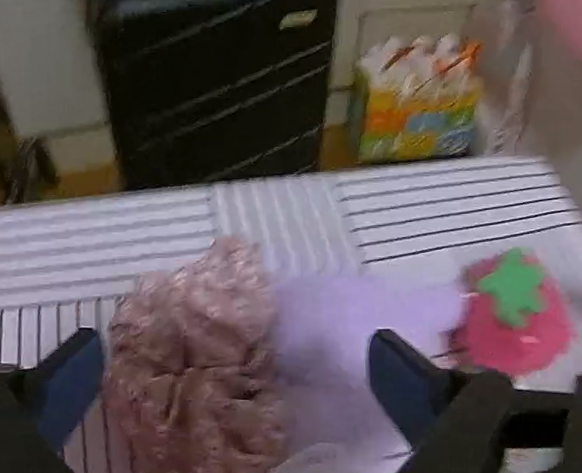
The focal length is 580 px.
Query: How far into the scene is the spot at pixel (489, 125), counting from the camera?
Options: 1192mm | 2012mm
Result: 1192mm
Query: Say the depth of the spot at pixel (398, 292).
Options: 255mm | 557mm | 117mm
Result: 255mm
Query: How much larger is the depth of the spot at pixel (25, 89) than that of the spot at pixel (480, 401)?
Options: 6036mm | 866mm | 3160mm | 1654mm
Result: 866mm
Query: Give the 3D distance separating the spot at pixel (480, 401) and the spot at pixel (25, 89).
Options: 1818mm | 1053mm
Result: 1053mm
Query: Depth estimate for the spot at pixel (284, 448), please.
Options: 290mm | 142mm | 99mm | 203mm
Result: 203mm
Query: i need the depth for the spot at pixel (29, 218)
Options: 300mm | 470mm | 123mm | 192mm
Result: 300mm
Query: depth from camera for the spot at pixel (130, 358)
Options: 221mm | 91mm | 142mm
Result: 221mm
